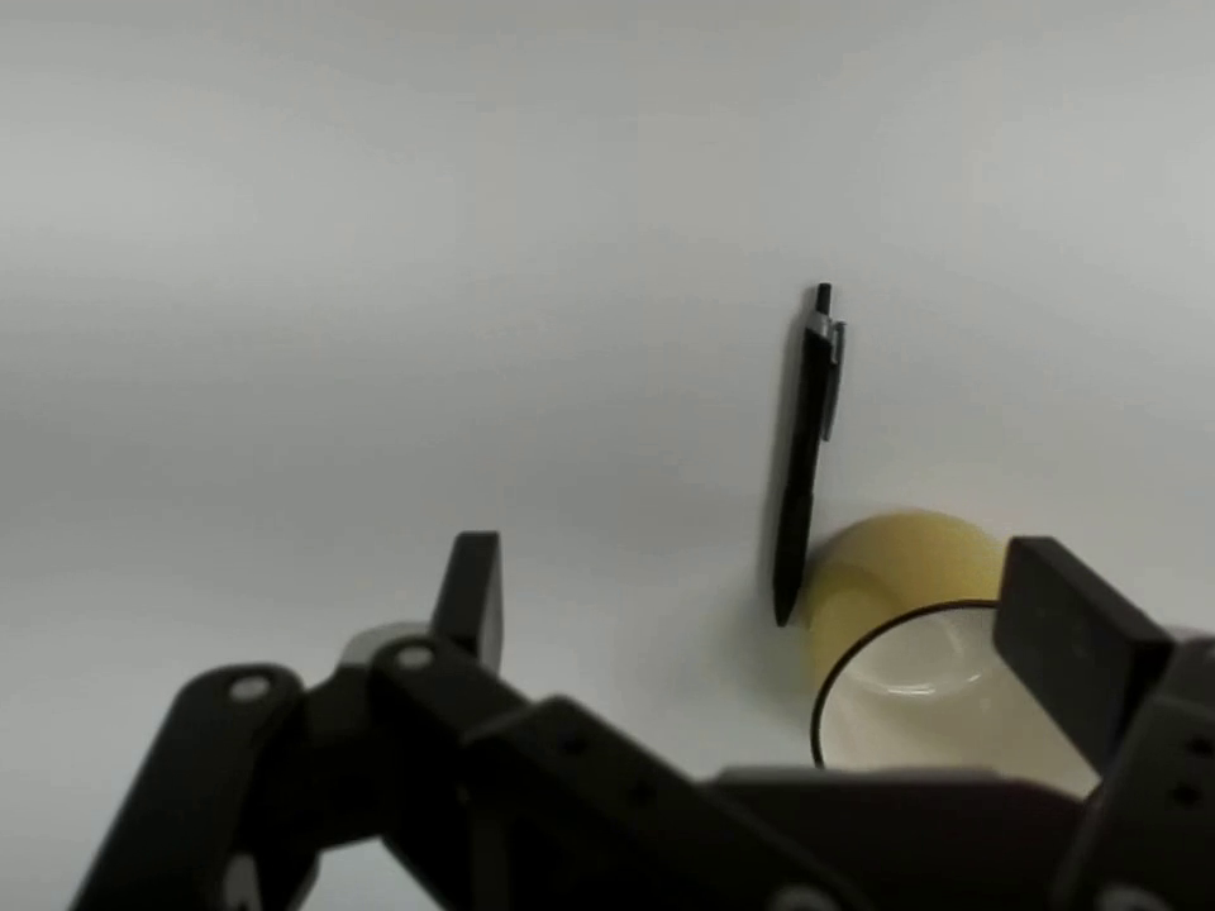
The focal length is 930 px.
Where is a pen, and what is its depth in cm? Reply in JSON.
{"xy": [827, 333], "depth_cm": 34.5}
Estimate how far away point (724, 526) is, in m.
0.382
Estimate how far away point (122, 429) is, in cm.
39.5
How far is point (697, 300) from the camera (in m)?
0.350
